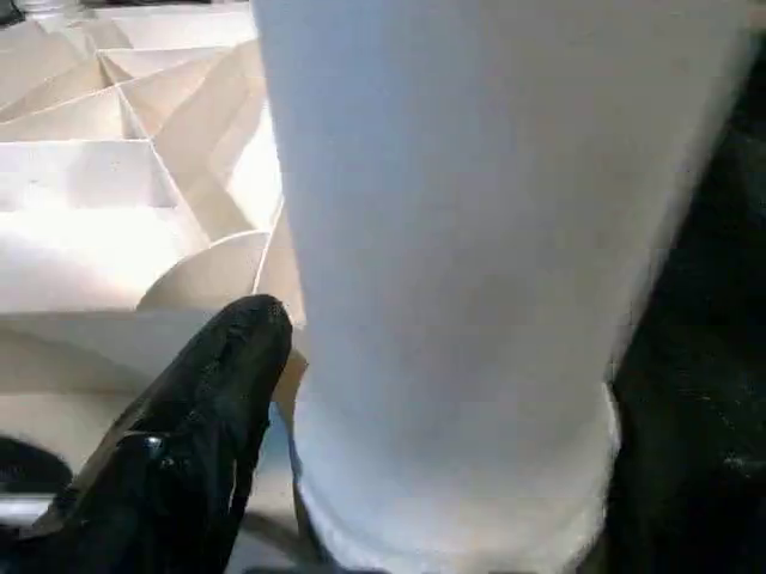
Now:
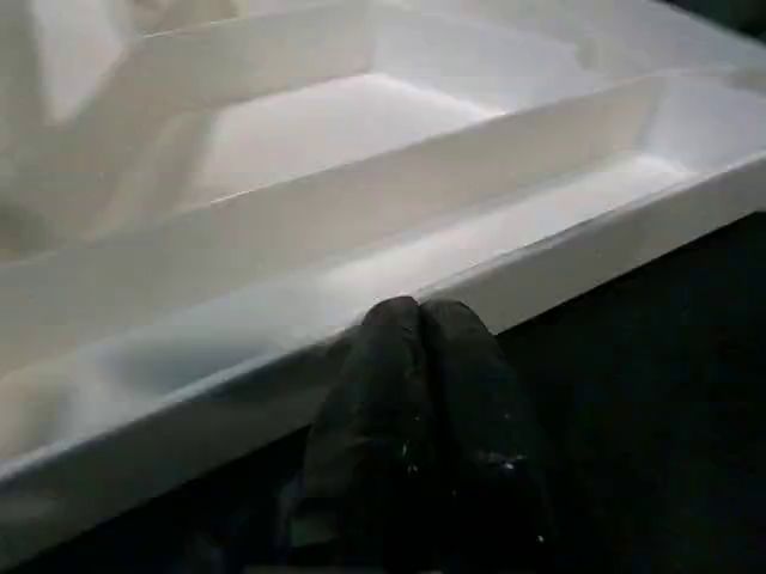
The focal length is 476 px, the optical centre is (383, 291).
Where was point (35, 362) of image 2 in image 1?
out of view
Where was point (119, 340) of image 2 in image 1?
out of view
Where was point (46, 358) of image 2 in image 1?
out of view
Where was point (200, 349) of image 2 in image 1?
out of view
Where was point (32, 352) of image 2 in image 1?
out of view
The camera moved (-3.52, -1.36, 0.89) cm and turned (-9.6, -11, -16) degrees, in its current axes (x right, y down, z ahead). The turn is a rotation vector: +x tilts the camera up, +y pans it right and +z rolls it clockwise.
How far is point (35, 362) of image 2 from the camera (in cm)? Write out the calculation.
In image 1: out of view, so can't triangulate
Estimated depth ~ 11.2 cm
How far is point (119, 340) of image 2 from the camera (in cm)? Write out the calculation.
In image 1: out of view, so can't triangulate
Estimated depth ~ 11.8 cm
